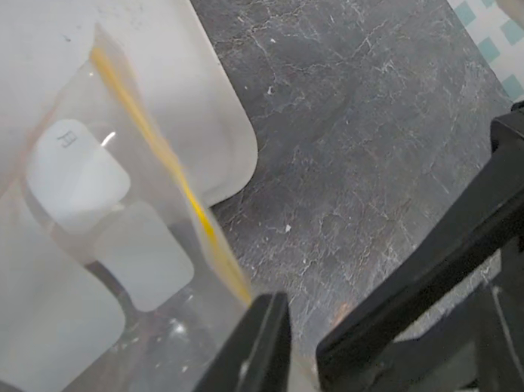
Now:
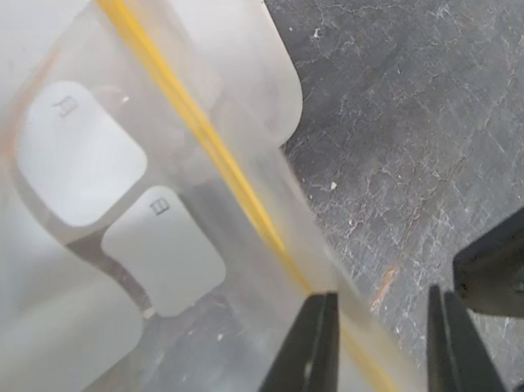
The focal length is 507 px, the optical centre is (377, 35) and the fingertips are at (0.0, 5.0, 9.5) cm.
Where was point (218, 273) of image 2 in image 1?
[187, 274]
